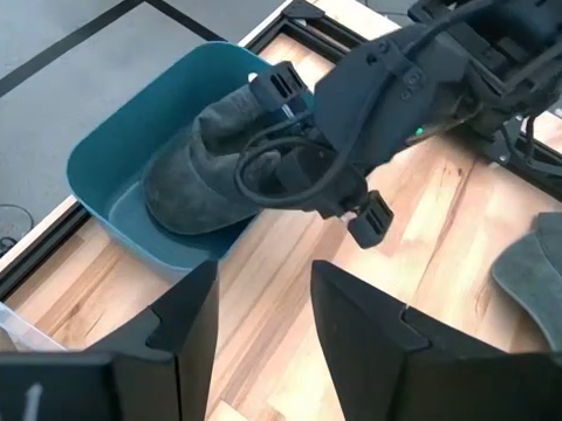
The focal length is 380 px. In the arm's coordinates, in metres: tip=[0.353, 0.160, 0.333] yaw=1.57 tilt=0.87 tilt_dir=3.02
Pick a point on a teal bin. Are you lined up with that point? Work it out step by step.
Teal bin: pixel (108, 159)
Where the gripper would land if it went straight down: (197, 388)
Offset right in the picture ≈ -0.115 m
Offset up in the picture ≈ 0.224 m
Picture right, in the arm's axes = (cos(yaw), sin(yaw)) = (cos(1.57), sin(1.57)) = (0.001, 1.000)
Picture up, in the arm's axes = (-sin(yaw), cos(yaw)) = (-1.000, 0.001)
Move = offset right × picture right + offset up × picture up = -0.115 × (0.001, 1.000) + 0.224 × (-1.000, 0.001) = (-0.224, -0.115) m
New position = tip + move = (0.353, 0.160) + (-0.224, -0.115) = (0.129, 0.045) m
Length of the move = √((-0.224)² + (-0.115)²) = 0.252 m
Lined up (within 0.02 m)? 0.252 ≥ 0.02, so no
